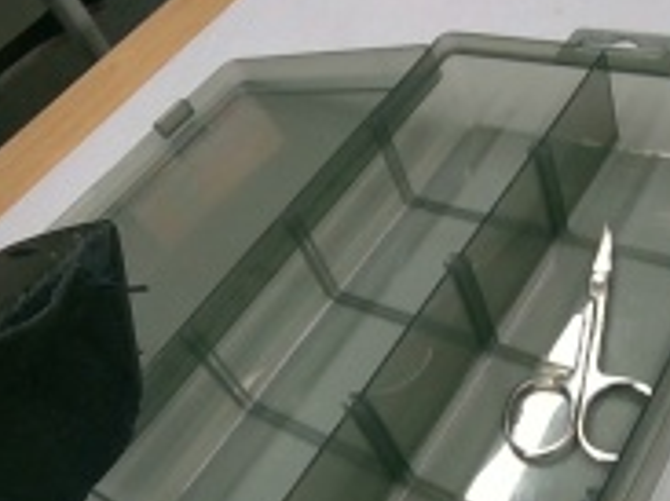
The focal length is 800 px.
Checking: how far is the box at x=276, y=309 from my camera right now? -> Roughly 10.3 inches from the viewpoint.
I wonder if the spot at x=503, y=82 is further away from the camera than the scissors at x=580, y=378. -> yes
Depth to the spot at x=419, y=217, please. -> Close to 11.4 inches.
I'm checking: the spot at x=93, y=53 further than 200 inches from the camera? -> no
